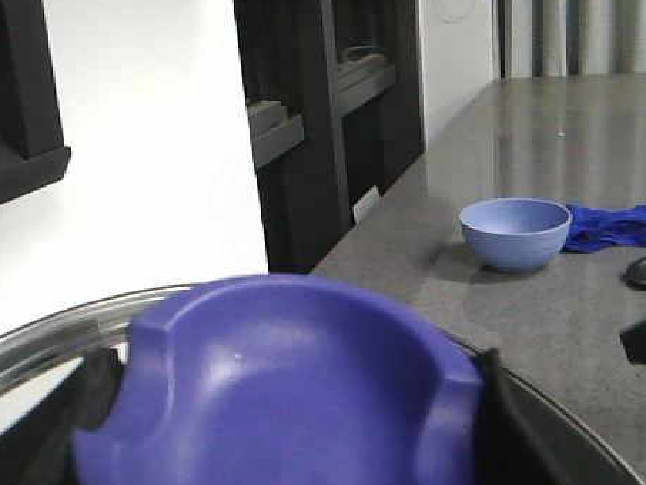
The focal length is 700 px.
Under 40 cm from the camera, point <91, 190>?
No.
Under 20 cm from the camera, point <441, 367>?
Yes.
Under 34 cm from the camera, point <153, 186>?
No.
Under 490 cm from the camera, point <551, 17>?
Yes.
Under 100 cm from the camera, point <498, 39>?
No.
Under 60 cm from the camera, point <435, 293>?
No.
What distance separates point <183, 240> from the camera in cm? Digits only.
71.5
